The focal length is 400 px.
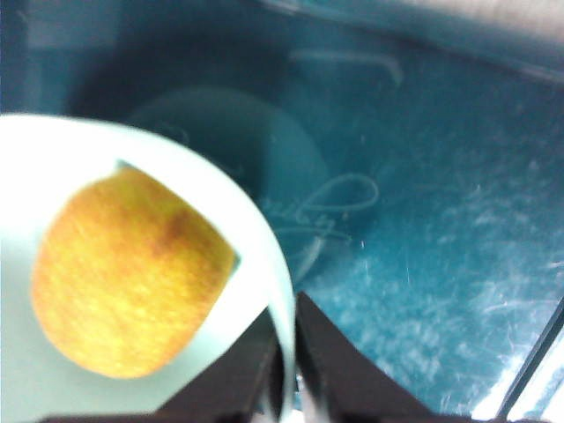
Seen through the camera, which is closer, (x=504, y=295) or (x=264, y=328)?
(x=264, y=328)

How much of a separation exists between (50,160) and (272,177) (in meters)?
0.071

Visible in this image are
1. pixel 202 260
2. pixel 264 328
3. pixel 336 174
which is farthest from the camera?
pixel 336 174

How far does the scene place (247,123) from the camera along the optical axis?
0.458 ft

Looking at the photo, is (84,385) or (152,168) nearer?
(152,168)

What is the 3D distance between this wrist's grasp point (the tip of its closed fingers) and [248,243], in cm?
2.7

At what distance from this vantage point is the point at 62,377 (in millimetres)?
143

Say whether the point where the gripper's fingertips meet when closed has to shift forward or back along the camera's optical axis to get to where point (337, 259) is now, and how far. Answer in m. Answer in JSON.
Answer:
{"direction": "forward", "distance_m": 0.028}

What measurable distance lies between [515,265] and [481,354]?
0.039m

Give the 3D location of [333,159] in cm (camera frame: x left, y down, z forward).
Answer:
(-1.6, -1.8, 13.9)

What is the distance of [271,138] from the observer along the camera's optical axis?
0.459 ft

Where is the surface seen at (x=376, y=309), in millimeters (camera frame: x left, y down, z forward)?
(-34, 39, 155)

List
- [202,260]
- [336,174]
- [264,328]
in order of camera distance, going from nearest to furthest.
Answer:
[264,328]
[202,260]
[336,174]

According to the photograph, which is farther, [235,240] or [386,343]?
[386,343]

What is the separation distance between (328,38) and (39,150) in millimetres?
95

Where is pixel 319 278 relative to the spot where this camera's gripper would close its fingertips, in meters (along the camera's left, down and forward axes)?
(-0.011, -0.003, 0.032)

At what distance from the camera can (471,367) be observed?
6.19 inches

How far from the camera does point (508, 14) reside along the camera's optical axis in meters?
0.120

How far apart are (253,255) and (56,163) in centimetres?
6.8

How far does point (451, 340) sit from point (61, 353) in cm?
14.7

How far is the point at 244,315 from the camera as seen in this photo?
0.146 metres

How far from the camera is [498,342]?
0.499 feet

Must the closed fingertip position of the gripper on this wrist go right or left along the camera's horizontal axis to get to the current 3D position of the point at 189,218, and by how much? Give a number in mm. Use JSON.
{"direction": "left", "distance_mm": 31}

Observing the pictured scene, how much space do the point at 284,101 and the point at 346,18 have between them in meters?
0.032

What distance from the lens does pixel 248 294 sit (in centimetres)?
14.4

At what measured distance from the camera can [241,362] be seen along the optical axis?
3.25 inches

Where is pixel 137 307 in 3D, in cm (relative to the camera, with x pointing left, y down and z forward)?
(4.3, 2.8, 11.5)
